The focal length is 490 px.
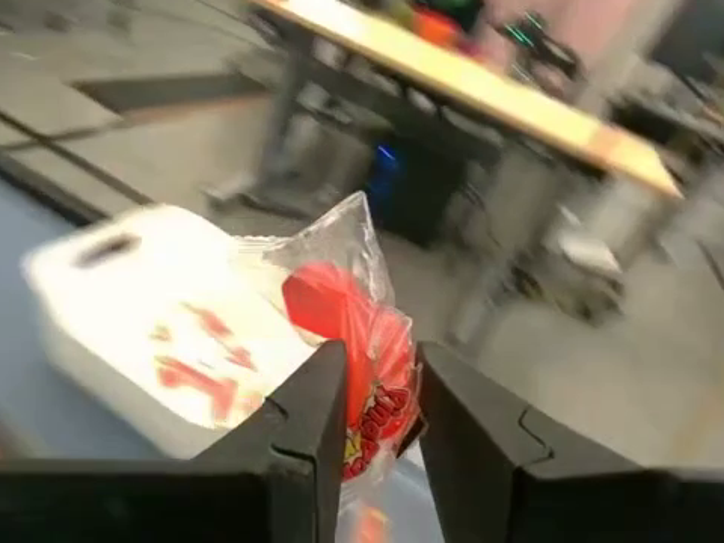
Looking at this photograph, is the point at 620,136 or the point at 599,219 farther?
the point at 599,219

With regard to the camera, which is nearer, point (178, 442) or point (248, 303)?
point (178, 442)

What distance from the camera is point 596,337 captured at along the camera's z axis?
94.08 inches

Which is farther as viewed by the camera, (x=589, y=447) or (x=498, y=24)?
(x=498, y=24)

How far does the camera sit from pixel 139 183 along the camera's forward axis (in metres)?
2.034

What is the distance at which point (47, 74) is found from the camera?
8.230 ft

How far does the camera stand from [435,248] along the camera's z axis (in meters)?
2.523

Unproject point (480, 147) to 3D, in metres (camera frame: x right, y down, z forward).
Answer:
(0.529, -0.560, 2.229)

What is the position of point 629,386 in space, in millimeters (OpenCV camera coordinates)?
(1152, 498, 2152)

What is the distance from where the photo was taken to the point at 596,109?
278.7cm

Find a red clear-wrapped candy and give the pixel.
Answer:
(338,308)

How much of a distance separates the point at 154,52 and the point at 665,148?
319.6cm

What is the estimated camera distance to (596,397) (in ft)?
6.558

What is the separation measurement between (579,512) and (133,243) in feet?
1.280

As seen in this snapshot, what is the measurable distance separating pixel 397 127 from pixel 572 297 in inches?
49.39

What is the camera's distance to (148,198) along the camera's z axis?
1.968 metres

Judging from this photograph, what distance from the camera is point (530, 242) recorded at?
7.947ft

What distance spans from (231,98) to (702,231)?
13.374ft
